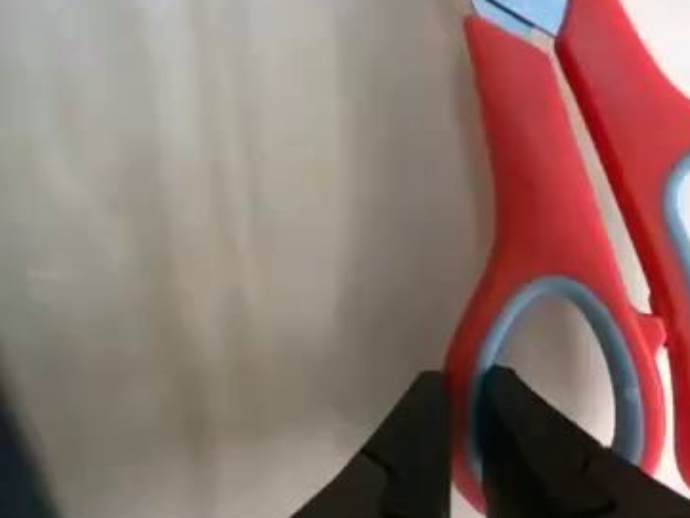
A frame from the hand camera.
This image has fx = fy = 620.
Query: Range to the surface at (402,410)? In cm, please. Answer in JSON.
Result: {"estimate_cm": 8.6}
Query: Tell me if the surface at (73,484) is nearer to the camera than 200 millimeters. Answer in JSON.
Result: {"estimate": true}
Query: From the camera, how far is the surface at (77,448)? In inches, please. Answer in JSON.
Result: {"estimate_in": 4.0}
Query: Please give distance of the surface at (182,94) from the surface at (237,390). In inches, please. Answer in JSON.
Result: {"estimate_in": 1.9}
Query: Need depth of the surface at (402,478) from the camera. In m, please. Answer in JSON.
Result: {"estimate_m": 0.066}
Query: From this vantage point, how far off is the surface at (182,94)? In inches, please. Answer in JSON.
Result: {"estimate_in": 4.1}
